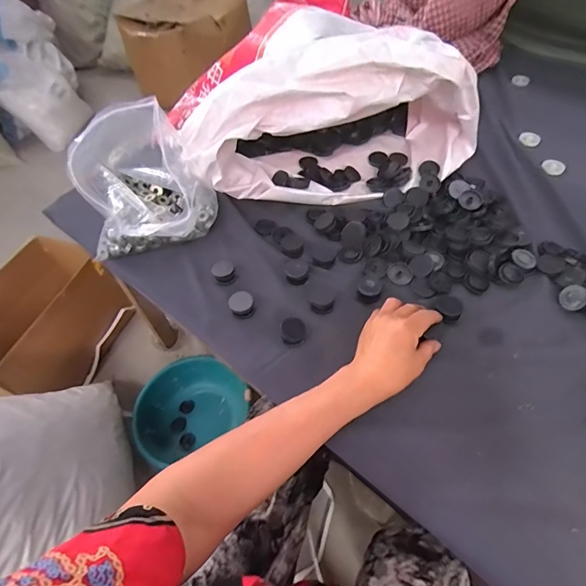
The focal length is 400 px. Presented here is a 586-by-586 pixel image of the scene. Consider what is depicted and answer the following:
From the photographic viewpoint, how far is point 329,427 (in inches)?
15.72

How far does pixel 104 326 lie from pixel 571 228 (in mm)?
1025

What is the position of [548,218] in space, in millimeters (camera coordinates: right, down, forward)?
(392, -115, 606)

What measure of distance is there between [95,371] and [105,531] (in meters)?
0.851

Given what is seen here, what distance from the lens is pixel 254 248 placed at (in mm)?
610

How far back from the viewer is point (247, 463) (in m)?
0.365

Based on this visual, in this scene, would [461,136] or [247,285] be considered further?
[461,136]

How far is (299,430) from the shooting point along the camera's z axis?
0.382 m

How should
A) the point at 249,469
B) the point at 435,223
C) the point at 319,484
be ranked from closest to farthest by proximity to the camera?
the point at 249,469 → the point at 319,484 → the point at 435,223

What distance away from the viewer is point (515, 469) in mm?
399

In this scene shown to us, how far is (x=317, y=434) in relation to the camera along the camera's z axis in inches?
15.47

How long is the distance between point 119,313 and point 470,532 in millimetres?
958

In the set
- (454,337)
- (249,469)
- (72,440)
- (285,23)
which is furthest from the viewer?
(285,23)

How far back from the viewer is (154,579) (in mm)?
264

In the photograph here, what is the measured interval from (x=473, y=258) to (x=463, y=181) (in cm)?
15.2

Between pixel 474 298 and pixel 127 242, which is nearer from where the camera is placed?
pixel 474 298

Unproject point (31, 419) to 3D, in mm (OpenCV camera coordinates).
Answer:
(-430, 208, 650)

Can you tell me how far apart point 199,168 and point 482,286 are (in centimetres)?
42.5

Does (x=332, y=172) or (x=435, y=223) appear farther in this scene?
(x=332, y=172)

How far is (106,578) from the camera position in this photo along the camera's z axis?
24.6 cm

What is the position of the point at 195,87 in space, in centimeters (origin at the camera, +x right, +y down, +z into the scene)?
(-21.7, -45.8, 88.2)

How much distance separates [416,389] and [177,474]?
264 millimetres

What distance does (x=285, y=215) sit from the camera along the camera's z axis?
637 mm
